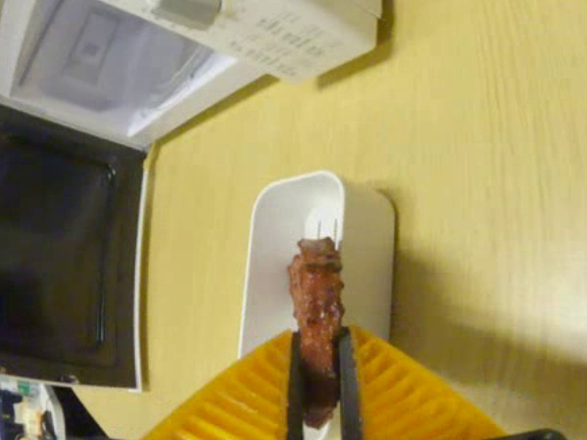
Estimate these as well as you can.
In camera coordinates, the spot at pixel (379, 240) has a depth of 21.7 cm.
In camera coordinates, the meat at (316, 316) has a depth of 14.4 cm.
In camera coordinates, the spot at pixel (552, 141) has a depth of 17.5 cm.
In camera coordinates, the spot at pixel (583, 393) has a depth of 13.8 cm.
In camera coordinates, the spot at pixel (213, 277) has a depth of 38.2 cm.
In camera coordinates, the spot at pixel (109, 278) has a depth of 47.5 cm.
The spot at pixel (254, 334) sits 24.2 cm from the camera.
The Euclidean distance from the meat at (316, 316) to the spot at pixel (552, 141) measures 14.0 cm.
